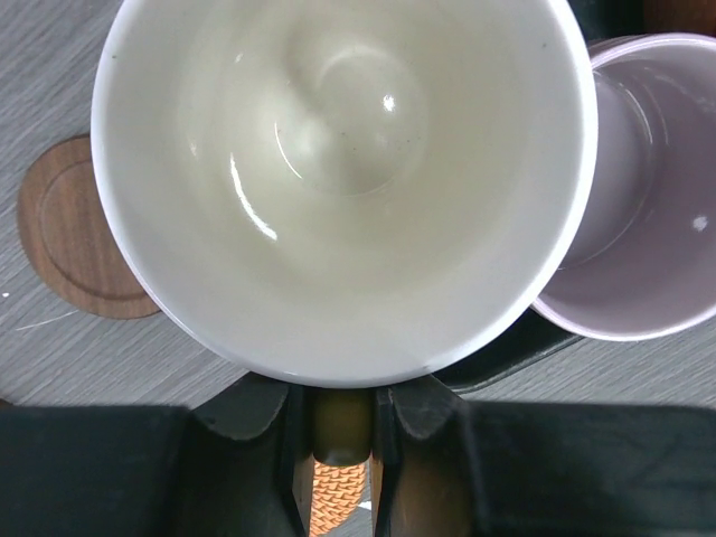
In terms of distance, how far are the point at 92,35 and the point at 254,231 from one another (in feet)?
0.526

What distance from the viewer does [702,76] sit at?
146 mm

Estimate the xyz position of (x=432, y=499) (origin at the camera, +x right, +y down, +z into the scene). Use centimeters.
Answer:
(0.7, 2.1, 4.3)

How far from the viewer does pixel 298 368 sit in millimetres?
91

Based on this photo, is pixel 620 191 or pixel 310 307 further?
pixel 620 191

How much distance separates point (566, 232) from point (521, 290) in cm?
1.2

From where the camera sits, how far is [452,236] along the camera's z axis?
0.107m

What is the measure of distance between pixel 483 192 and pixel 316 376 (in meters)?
0.052

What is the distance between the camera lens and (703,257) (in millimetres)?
167

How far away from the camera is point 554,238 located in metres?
0.083

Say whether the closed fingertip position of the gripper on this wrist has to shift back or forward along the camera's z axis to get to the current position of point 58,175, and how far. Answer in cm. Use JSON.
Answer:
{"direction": "forward", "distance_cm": 6.8}

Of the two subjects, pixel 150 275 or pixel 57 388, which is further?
pixel 57 388

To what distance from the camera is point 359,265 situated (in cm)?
11.5

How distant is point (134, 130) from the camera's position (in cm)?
8.4

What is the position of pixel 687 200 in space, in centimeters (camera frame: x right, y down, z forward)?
(12.7, -2.6, 18.7)

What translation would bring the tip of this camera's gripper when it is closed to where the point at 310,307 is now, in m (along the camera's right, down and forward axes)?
(-0.005, -0.011, -0.045)

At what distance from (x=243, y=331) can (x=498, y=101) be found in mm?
67

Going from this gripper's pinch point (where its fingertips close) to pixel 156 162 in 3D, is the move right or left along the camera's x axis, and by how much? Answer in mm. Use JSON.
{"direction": "left", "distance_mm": 33}

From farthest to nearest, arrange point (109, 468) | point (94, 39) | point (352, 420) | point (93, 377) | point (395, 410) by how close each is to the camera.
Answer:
point (93, 377), point (94, 39), point (352, 420), point (395, 410), point (109, 468)

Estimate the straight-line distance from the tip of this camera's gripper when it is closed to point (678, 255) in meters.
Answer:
0.129

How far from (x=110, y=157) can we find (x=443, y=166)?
76mm

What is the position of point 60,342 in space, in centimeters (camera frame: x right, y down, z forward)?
(-15.7, 3.9, 25.0)

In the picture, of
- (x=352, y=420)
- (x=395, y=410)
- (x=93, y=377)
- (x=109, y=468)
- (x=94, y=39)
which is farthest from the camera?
(x=93, y=377)

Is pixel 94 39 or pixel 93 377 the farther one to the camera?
pixel 93 377

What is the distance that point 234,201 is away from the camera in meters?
0.112

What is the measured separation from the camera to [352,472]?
0.270 metres

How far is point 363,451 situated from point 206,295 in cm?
4.6
